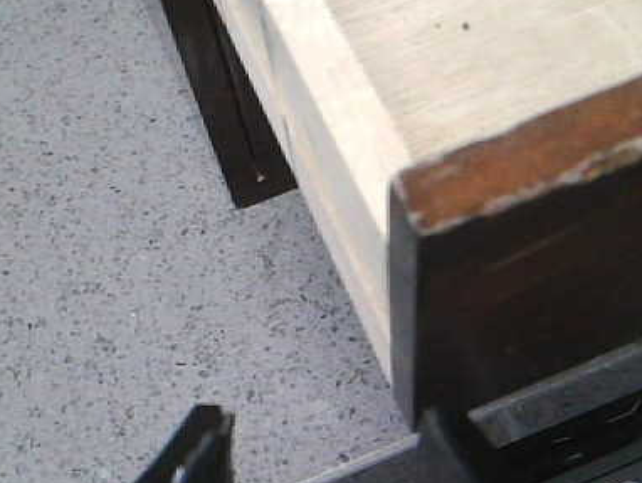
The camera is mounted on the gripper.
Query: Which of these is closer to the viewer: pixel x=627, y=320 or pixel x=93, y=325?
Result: pixel x=627, y=320
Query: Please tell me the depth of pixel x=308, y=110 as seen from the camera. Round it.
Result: 13cm
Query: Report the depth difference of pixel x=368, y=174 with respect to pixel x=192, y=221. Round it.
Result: -22cm
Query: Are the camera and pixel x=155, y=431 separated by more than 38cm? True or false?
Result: false
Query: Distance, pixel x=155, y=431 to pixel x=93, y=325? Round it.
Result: 5cm
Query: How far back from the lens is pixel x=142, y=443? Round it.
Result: 28cm
